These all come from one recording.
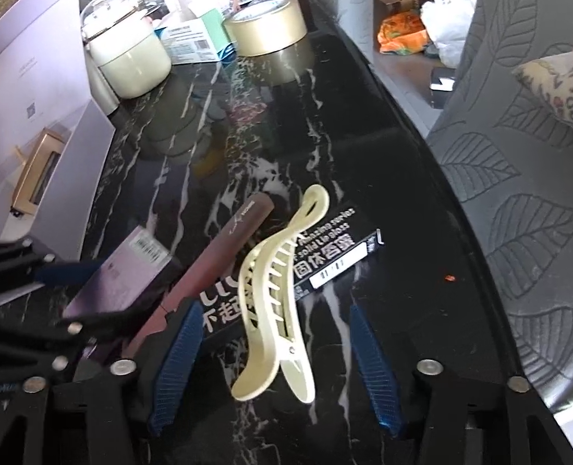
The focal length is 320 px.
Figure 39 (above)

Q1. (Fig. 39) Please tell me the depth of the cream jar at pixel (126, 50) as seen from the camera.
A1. 0.339 meters

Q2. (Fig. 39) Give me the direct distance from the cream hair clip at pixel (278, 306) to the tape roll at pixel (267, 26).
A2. 0.344 meters

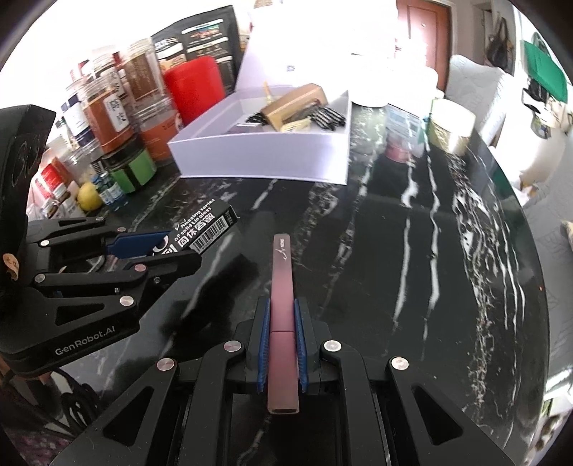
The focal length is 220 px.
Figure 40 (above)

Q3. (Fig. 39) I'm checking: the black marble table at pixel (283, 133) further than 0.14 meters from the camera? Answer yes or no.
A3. Yes

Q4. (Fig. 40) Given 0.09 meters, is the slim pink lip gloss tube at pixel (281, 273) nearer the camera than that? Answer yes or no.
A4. No

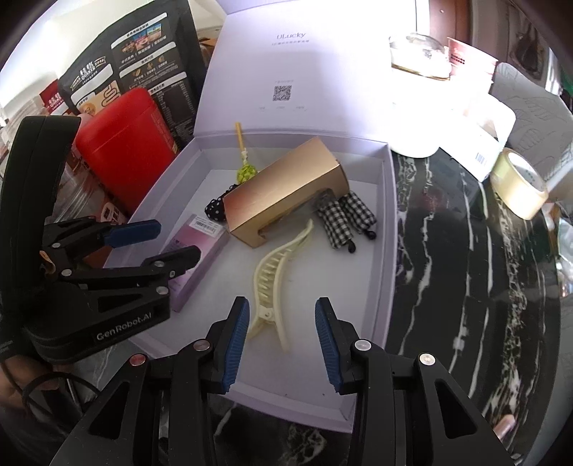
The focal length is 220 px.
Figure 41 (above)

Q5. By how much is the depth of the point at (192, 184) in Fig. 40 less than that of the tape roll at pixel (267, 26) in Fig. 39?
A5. 0.063 meters

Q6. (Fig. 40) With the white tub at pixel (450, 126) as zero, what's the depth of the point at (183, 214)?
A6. -0.061 meters

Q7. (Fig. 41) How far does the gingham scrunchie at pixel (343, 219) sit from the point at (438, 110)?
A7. 0.183 meters

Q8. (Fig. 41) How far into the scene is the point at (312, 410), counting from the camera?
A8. 0.114 meters

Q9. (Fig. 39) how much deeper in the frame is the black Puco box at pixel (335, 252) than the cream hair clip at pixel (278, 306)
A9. 0.025 meters

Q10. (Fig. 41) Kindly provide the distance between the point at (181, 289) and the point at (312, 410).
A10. 0.140 meters

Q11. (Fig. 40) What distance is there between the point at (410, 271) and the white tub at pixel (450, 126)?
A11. 0.374 meters

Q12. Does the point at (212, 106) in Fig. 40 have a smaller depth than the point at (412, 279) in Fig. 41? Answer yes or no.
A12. No

